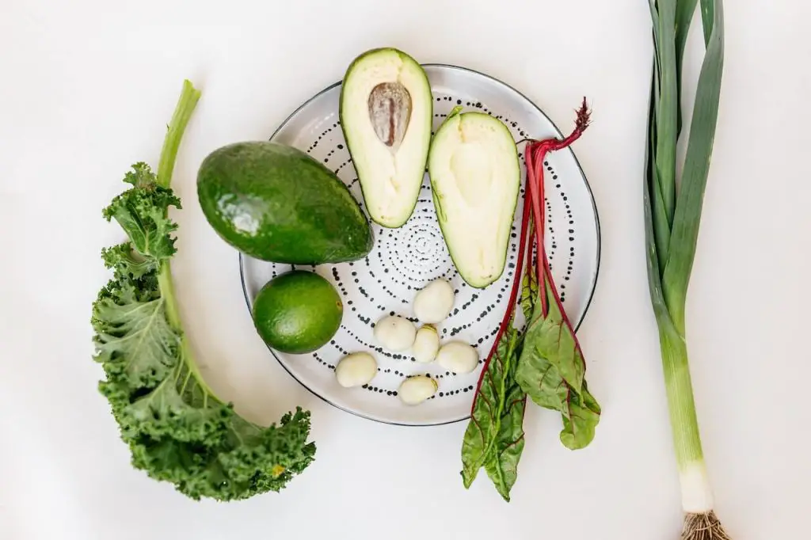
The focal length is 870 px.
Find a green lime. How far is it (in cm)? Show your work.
Position in the image: (298, 312)
Edge pixels: (254, 321), (342, 303)
Apparent size = sqrt((342 - 254)^2 + (321 - 303)^2) = 90 px
True size: about 5.8 cm
Distance from the camera = focal length * true size / apparent size = 870 * 5.8 / 90 = 56.1 cm
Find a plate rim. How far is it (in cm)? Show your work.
Position in the image: (575, 160)
Edge pixels: (293, 377), (549, 117)
Apparent size = sqrt((549 - 293)^2 + (377 - 117)^2) = 365 px
True size: about 24.8 cm
Distance from the camera = focal length * true size / apparent size = 870 * 24.8 / 365 = 59.1 cm
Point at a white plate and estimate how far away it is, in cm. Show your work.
Position in the image: (432, 256)
Edge pixels: (329, 402), (536, 108)
Apparent size = sqrt((536 - 329)^2 + (402 - 108)^2) = 360 px
True size: about 25.1 cm
Distance from the camera = focal length * true size / apparent size = 870 * 25.1 / 360 = 60.7 cm
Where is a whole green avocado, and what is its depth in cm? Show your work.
Position in the image: (281, 204)
Edge pixels: (199, 170), (372, 243)
Apparent size = sqrt((372 - 199)^2 + (243 - 170)^2) = 188 px
True size: about 11.6 cm
Distance from the camera = focal length * true size / apparent size = 870 * 11.6 / 188 = 53.7 cm
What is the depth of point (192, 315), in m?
0.614
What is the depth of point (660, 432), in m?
0.629
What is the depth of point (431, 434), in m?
0.624
